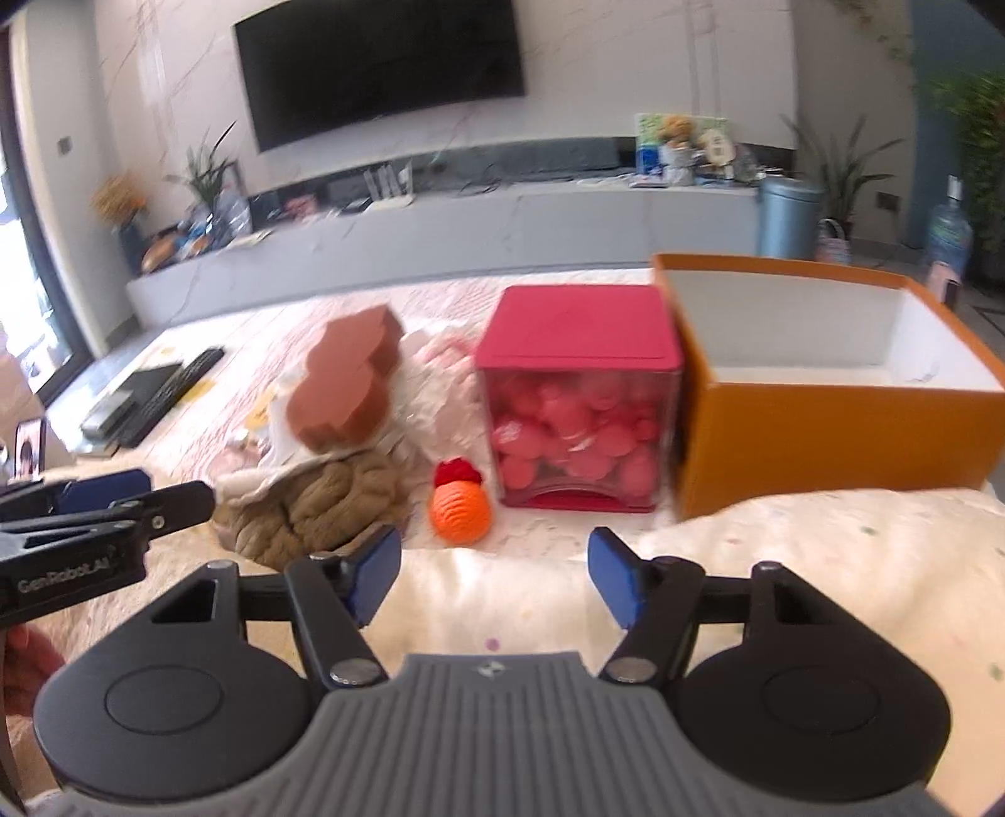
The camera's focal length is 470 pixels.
(1) In a per-half count of items, which half's total, left or right, does the orange box @ (849, 387) not add to?
Solution: Left
(2) Which side of the orange box @ (849, 387) do I nudge, left or right, so it ends up closer to the middle of the image?
Solution: Right
